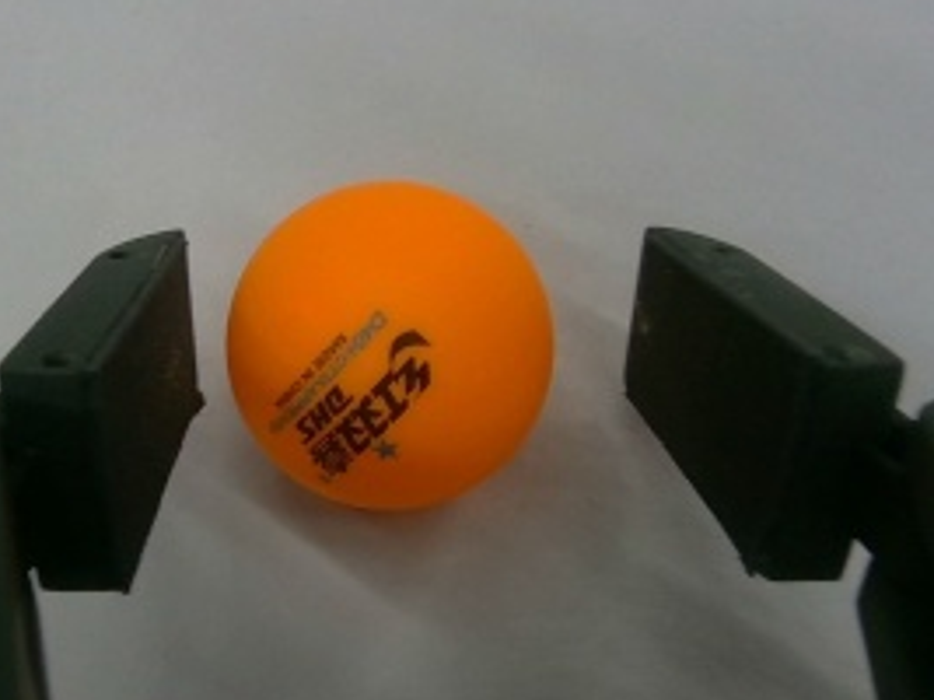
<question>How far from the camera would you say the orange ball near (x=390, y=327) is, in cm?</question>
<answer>7.7</answer>
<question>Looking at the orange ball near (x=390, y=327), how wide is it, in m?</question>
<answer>0.036</answer>
